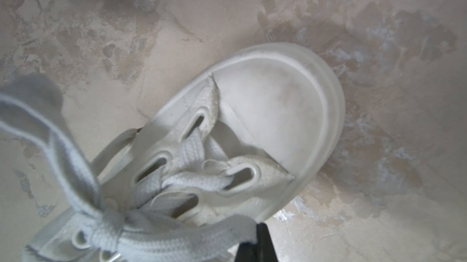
1. If this photo were flipped left to right, would the white sneaker appear to the right or left of the knot?
left
2. With the origin at the white sneaker and x increasing to the left in the image, is the knot's x coordinate positive or negative?
positive
3. With image rows numbered from the top starting at zero, is the row number of the white sneaker smaller than that of the knot?
yes
4. Trimming the image upward from its lower edge, which of the white sneaker or the knot is the last to be trimmed off?
the white sneaker
